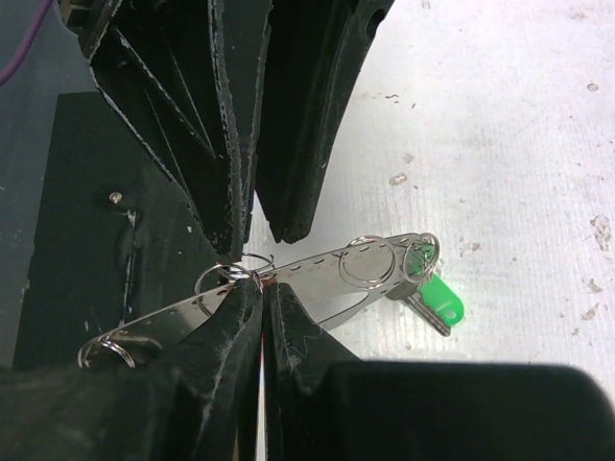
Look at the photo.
Say the depth of the surface at (122,33). Reply in plain English.
Answer: It's 13.0 cm away.
the camera and the surface at (182,240) less than 60 cm apart? Write 1 for yes and 0 for no.
Answer: 1
Please compare the surface at (491,192) and the surface at (245,101) and say which is nearer to the camera. Reply in plain English.
Answer: Should be the surface at (245,101).
what is distance of the surface at (101,42) to the camera
Reply in plain English.
Answer: That's 13.4 cm.
